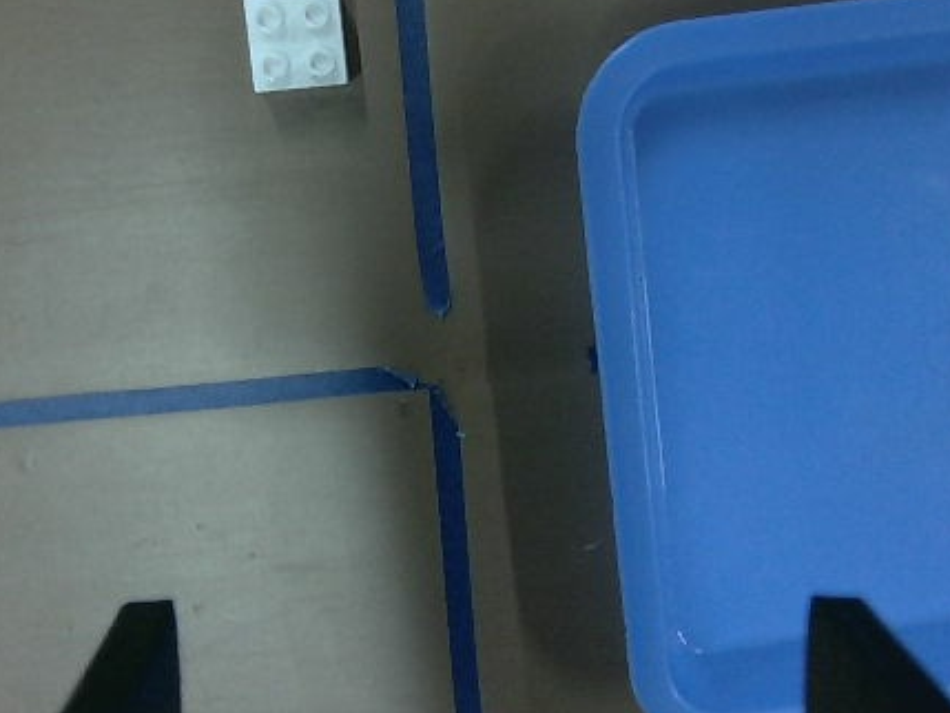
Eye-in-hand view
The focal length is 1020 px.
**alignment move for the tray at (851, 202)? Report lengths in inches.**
Right 5.5 inches, up 2.0 inches

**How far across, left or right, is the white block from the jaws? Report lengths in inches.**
Left 2.1 inches

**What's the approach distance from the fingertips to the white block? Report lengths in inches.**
7.6 inches

